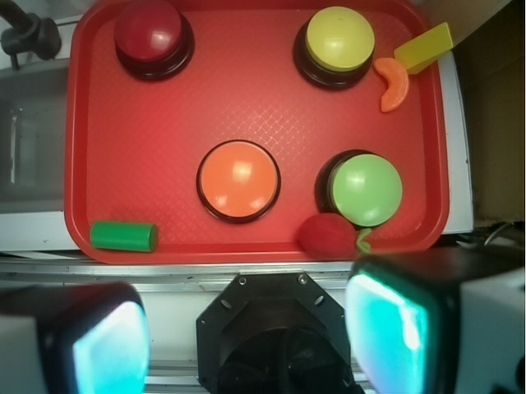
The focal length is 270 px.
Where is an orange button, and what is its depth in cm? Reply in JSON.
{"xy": [238, 178], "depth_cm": 25.6}
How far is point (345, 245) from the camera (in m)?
0.245
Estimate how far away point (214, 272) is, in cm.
27.7
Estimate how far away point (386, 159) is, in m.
0.292
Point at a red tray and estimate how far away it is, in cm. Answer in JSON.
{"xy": [246, 98], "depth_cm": 29.0}
